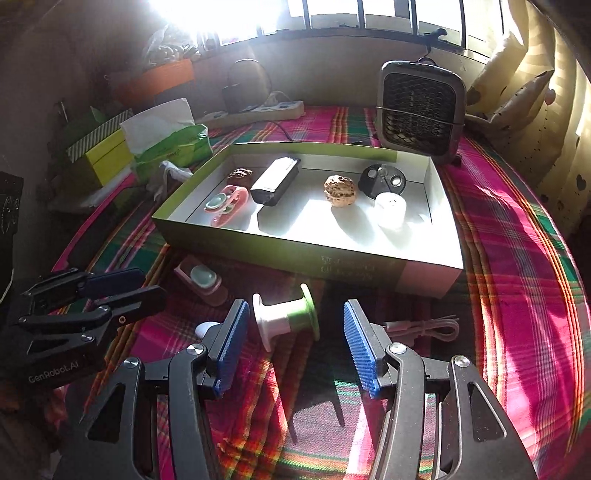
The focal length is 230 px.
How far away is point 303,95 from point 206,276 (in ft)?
1.877

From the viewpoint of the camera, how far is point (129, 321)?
10.2cm

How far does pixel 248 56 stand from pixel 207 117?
0.230 meters

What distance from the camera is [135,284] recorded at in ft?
0.492

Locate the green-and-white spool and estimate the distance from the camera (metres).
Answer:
(286,321), 0.112 metres

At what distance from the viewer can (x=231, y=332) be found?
9.2 centimetres

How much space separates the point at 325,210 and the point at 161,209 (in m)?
0.150

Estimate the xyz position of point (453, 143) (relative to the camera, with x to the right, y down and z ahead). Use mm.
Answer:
(193, -126, 203)

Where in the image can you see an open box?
(236, 236)

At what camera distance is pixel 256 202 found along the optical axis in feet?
0.725

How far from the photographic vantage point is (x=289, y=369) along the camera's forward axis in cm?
11.7

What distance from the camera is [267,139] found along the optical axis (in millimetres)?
340

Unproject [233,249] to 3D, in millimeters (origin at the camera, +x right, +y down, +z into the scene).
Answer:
(-43, 1, 161)

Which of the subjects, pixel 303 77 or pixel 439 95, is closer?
pixel 439 95

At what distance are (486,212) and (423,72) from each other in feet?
0.572

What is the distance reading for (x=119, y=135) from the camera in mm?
378

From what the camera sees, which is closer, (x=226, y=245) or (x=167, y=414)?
(x=167, y=414)

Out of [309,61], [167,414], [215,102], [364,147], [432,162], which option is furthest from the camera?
[215,102]

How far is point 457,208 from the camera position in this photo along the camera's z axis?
188 mm
